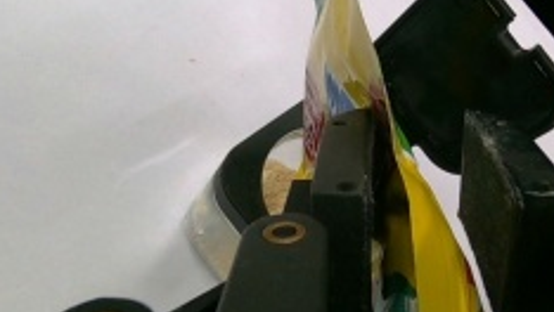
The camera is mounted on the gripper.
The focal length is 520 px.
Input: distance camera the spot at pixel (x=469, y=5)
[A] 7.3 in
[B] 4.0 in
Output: A
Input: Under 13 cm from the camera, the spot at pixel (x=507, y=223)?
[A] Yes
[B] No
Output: A
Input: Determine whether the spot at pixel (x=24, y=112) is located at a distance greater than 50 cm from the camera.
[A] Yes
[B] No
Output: B
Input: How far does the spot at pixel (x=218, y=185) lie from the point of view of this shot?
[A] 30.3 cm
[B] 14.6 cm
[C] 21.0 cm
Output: C
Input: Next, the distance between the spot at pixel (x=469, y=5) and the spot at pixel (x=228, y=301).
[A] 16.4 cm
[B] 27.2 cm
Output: A
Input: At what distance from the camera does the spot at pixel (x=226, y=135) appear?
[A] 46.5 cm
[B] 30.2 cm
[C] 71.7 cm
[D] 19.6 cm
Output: B
